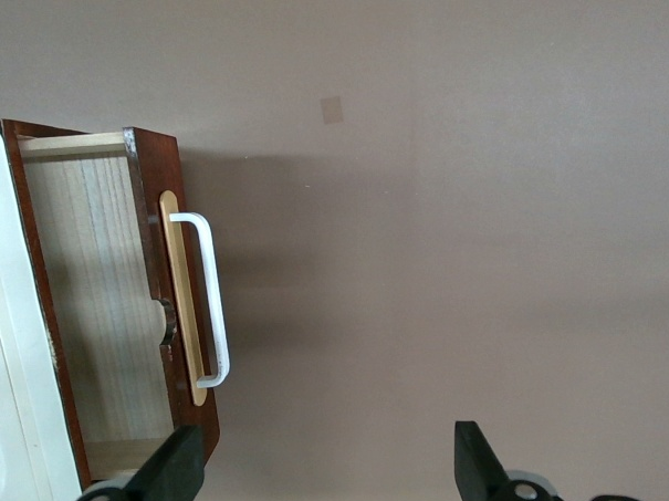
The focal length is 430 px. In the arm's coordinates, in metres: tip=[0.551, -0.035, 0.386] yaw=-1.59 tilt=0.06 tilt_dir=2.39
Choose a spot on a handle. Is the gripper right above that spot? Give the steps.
Handle: at (197, 220)
Going straight down, the gripper lands at: (358, 247)
Offset right in the image ≈ -0.142 m
Offset up in the image ≈ 0.050 m
Image right, in the arm's axes = (cos(yaw), sin(yaw)) = (cos(-1.59), sin(-1.59)) = (-0.019, -1.000)
Image up, in the arm's axes = (-sin(yaw), cos(yaw)) = (1.000, -0.019)
Move = offset right * image right + offset up * image up = -0.142 * (-0.019, -1.000) + 0.050 * (1.000, -0.019) = (0.053, 0.141) m
Goal = tip + move = (0.551, -0.035) + (0.053, 0.141) = (0.604, 0.106) m
Distance to move = sqrt(0.053^2 + 0.141^2) = 0.151 m
Lined up (within 0.02 m)? 0.151 >= 0.02, so no
